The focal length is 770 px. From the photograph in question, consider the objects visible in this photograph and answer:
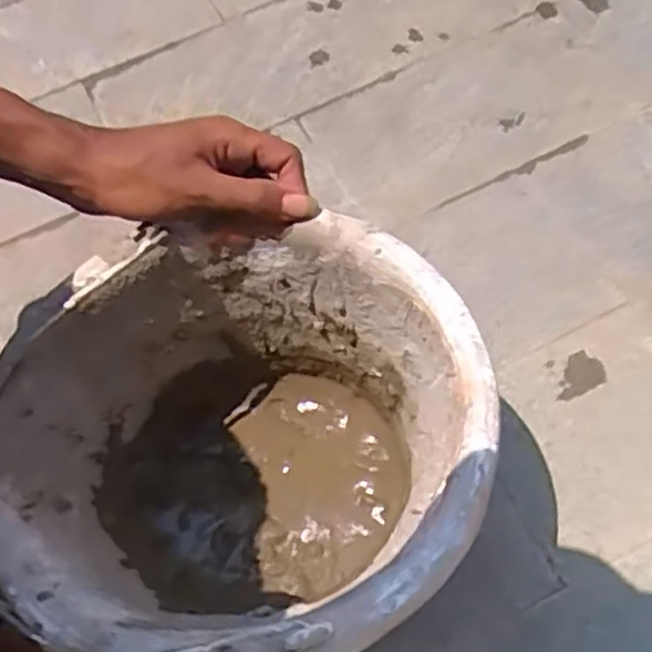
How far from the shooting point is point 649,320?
56.9 centimetres

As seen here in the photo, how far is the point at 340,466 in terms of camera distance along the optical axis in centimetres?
51.5

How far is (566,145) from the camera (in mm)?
659

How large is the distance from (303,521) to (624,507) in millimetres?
213

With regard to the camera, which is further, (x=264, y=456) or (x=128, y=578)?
(x=264, y=456)

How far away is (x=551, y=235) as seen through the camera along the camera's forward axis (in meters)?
0.619

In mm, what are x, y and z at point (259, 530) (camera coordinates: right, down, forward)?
(-42, 131, 488)

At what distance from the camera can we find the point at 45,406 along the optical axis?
0.427m

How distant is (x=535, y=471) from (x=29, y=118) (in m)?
0.375

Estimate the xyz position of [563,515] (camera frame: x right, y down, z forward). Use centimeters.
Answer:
(15.9, 12.7, 50.3)

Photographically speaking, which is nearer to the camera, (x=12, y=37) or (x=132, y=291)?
(x=132, y=291)

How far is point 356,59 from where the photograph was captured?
0.767m

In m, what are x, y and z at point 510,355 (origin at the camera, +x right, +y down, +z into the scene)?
(0.137, 0.022, 0.565)

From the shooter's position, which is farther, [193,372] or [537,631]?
[193,372]

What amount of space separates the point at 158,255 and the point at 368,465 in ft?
0.634

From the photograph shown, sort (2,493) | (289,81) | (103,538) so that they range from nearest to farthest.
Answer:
(2,493) < (103,538) < (289,81)

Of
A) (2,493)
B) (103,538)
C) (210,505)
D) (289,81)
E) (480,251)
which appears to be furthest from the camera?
(289,81)

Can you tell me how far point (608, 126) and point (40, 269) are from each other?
50.1 cm

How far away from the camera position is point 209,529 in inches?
19.23

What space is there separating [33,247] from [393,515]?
397 millimetres

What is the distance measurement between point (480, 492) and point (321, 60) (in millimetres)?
546

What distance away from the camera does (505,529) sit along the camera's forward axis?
49.8 cm

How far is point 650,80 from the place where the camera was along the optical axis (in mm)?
710
